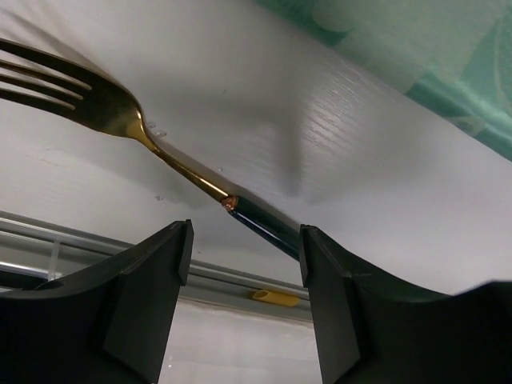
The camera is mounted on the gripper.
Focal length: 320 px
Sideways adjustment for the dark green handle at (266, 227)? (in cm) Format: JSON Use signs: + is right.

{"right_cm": 1.1}

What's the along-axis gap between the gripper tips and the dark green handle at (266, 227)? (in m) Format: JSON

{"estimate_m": 0.009}

